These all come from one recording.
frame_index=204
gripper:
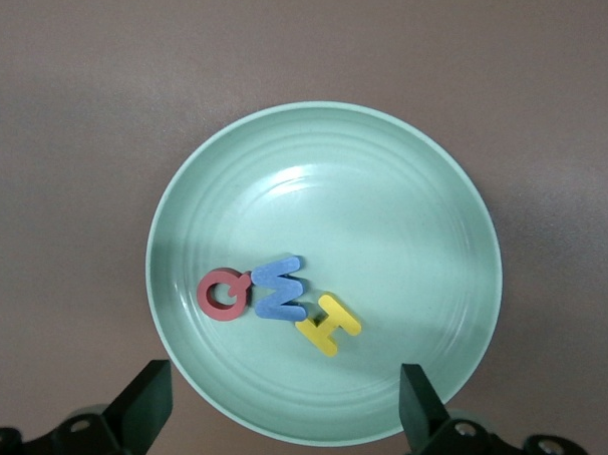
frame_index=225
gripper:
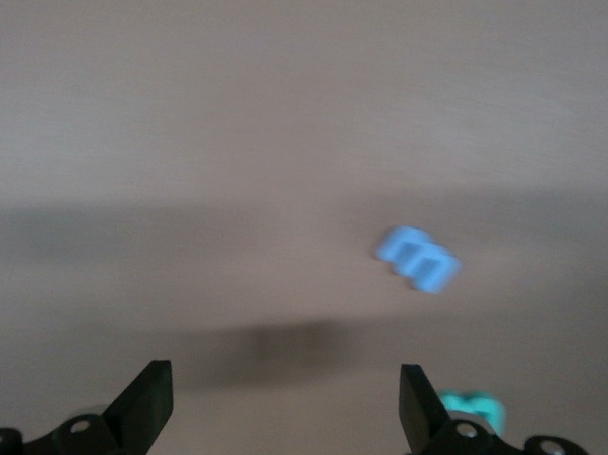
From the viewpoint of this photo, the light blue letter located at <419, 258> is 207 millimetres away.
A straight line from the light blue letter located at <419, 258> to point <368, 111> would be 82 millimetres long.
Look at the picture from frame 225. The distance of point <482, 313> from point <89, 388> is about 228 millimetres.
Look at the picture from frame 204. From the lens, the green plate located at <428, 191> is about 217 millimetres away.
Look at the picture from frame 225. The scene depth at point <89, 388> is 219 millimetres.
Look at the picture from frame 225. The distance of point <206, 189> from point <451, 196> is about 133 millimetres.
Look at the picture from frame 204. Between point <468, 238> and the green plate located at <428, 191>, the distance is 33 millimetres.
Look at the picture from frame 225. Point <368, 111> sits 204 millimetres from the camera.
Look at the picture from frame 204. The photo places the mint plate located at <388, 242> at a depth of 230 millimetres.
